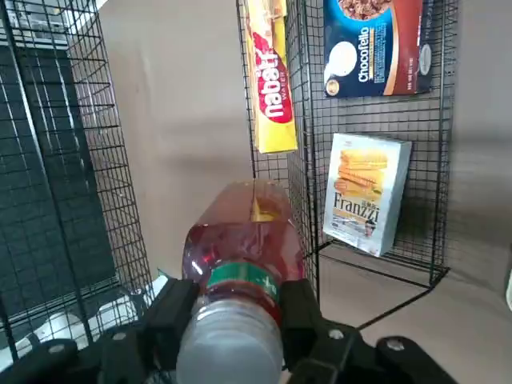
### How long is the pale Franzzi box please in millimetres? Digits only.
158

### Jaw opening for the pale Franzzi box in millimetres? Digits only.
102

